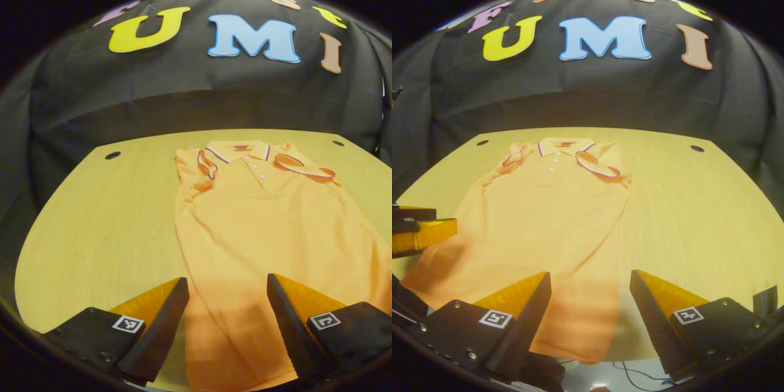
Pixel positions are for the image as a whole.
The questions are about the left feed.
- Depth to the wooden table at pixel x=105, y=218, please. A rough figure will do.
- 32 cm
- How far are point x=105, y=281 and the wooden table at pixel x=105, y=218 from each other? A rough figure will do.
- 15 cm
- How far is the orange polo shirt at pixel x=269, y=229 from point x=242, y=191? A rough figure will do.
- 11 cm
